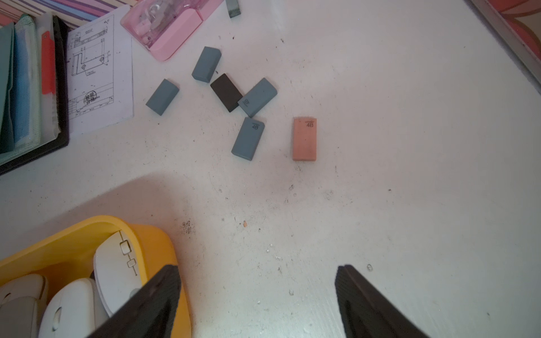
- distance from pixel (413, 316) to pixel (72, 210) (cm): 41.3
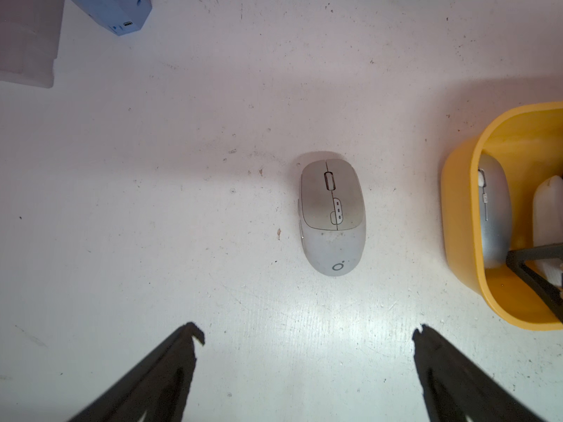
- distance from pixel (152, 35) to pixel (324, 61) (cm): 18.1
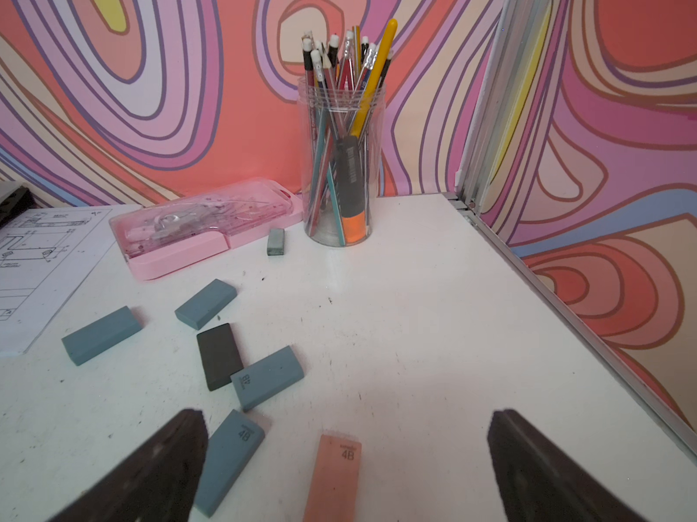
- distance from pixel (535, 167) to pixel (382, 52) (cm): 26.1
